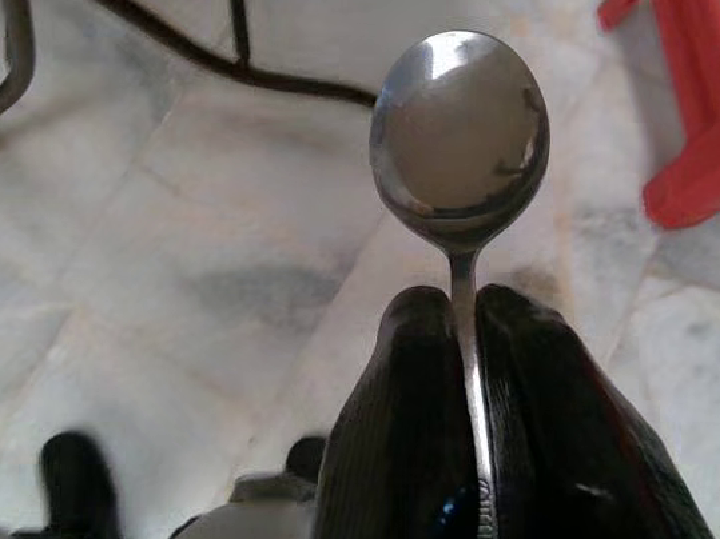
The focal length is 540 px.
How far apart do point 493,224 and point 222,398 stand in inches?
23.32

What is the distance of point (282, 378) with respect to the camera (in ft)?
2.136

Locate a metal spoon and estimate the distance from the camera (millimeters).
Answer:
[461,124], 112 millimeters

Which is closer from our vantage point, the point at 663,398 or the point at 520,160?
the point at 520,160

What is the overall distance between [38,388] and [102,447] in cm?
10.9

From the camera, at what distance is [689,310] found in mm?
658

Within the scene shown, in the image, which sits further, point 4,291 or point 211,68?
point 4,291

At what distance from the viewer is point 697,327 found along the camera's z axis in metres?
0.654

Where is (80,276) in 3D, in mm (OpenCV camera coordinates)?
(-351, 9, 691)

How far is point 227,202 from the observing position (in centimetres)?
70.1

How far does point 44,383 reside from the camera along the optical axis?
664 mm

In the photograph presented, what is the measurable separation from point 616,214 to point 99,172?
680 millimetres

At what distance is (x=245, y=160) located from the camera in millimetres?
712

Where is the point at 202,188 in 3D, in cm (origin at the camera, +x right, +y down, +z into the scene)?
(-20.4, -10.6, 70.7)

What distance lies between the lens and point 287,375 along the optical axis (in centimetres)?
65.1

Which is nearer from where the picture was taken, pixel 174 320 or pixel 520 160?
pixel 520 160

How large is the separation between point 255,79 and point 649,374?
57.9 centimetres

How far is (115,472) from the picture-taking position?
2.092 feet
